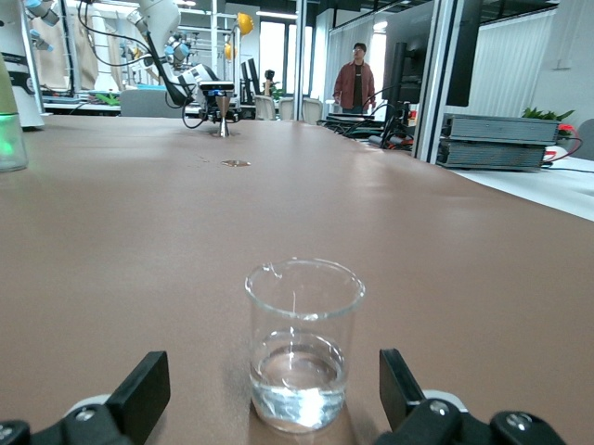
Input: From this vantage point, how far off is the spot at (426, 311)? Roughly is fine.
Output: It's about 24 centimeters away.
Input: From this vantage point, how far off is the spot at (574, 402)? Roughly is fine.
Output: It's about 17 centimeters away.
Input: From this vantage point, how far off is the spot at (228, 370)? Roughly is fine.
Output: It's about 18 centimeters away.
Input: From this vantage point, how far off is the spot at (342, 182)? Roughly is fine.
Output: It's about 60 centimeters away.
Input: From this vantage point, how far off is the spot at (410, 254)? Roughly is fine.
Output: It's about 33 centimeters away.
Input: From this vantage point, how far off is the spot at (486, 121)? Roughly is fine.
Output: It's about 81 centimeters away.
